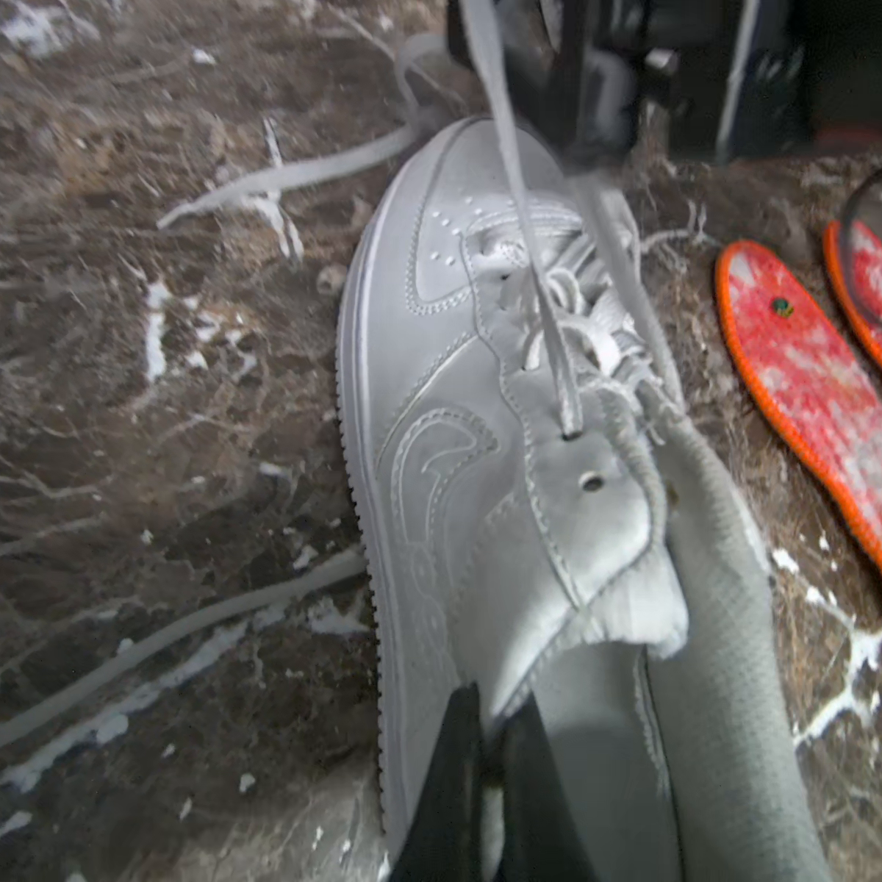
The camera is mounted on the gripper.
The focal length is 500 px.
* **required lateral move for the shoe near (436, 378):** left
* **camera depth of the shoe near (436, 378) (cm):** 14
